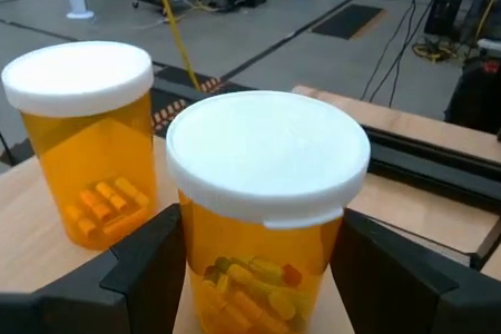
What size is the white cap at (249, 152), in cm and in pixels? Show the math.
True span: about 4.3 cm
Endpoints: (167, 132), (362, 181)
Span in pixels = sqrt((362 - 167)^2 + (181 - 132)^2) = 201 px
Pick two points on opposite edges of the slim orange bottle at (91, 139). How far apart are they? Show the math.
True span: about 3.9 cm
Endpoints: (40, 162), (149, 114)
Span in pixels = sqrt((149 - 40)^2 + (162 - 114)^2) = 119 px
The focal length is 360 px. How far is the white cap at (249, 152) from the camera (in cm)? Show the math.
Distance from the camera = focal length * true span / span in pixels = 360 * 4.3 / 201 = 7.7 cm
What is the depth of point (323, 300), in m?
0.121
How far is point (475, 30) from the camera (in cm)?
317.4
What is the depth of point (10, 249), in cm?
13.6
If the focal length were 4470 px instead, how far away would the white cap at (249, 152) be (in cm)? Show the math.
Distance from the camera = focal length * true span / span in pixels = 4470 * 4.3 / 201 = 95.6 cm
